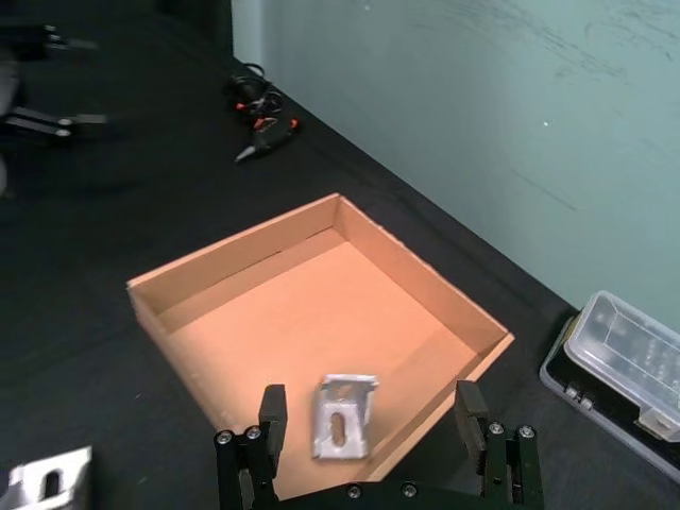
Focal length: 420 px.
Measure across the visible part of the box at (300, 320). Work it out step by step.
True size: about 19.9 cm
Edge pixels: (221, 241), (419, 439)
Size in the image = sqrt((419 - 221)^2 + (439 - 241)^2) = 280 px
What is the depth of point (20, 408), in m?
0.25
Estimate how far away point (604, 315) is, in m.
0.34
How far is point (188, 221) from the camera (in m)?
0.39
